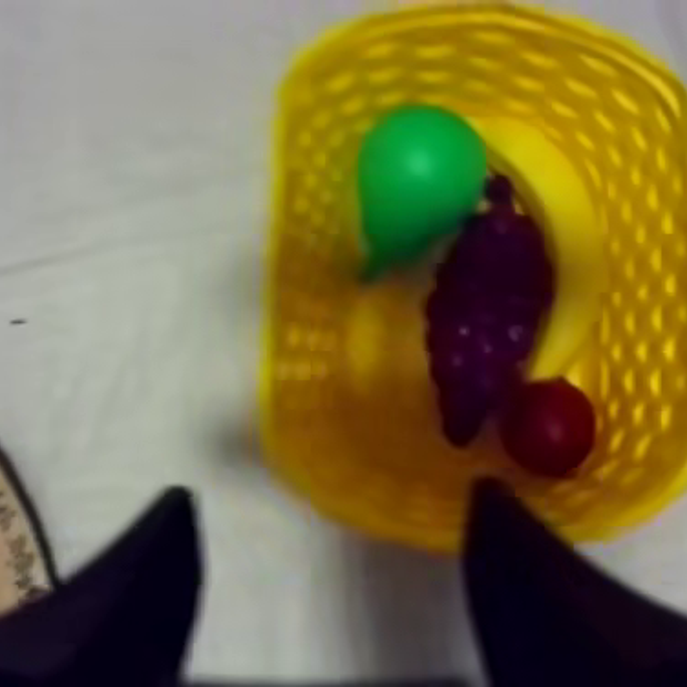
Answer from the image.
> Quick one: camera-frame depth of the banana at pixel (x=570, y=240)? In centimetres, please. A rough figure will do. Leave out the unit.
33
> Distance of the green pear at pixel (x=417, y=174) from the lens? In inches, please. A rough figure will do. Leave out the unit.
12
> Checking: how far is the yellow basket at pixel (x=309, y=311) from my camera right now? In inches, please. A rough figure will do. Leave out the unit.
12
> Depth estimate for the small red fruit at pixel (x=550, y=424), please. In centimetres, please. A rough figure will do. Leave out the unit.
32
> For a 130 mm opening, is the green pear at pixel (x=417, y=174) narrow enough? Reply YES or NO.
YES
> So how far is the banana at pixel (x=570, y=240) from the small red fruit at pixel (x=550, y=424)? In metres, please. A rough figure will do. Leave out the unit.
0.09
